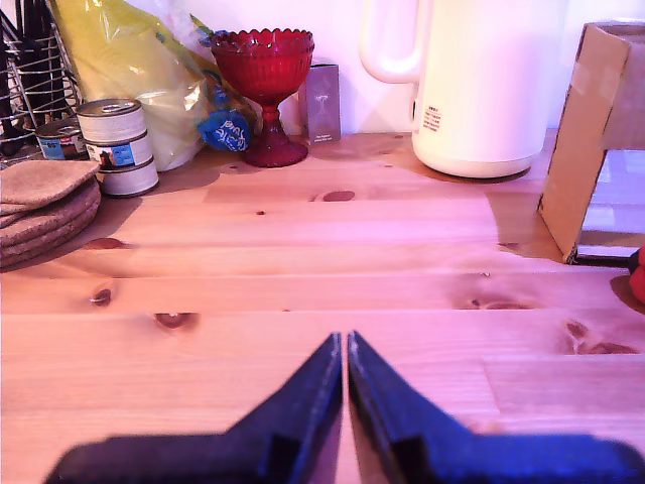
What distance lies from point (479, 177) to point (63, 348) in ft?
1.440

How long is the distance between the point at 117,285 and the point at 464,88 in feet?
1.263

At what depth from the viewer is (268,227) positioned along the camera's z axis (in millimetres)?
452

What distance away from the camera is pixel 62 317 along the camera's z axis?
34.8 centimetres

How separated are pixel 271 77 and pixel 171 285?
0.907 ft

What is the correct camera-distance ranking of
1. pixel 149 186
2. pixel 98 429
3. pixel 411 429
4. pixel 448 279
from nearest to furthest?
1. pixel 411 429
2. pixel 98 429
3. pixel 448 279
4. pixel 149 186

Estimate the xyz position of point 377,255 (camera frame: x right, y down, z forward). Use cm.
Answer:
(4.5, 0.8, 39.7)

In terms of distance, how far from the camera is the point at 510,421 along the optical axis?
0.843 ft

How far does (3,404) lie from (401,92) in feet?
1.922

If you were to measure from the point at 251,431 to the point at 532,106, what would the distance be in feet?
1.650

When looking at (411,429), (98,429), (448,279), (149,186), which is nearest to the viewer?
(411,429)

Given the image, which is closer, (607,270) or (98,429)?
(98,429)

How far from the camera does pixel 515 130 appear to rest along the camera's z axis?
496mm

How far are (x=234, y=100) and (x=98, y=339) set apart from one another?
1.256 feet

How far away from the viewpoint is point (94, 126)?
0.464 m

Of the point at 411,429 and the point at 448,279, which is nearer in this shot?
the point at 411,429

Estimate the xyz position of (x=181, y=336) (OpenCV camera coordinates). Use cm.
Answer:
(-10.2, 6.4, 32.5)

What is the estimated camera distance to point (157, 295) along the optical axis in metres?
0.366

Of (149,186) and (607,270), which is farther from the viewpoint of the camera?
(149,186)

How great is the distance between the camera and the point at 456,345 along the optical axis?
30.6cm

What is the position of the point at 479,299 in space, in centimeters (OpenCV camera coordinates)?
(11.5, 4.1, 34.2)

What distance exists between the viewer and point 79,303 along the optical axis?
14.26 inches

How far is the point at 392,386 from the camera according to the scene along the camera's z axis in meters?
0.094
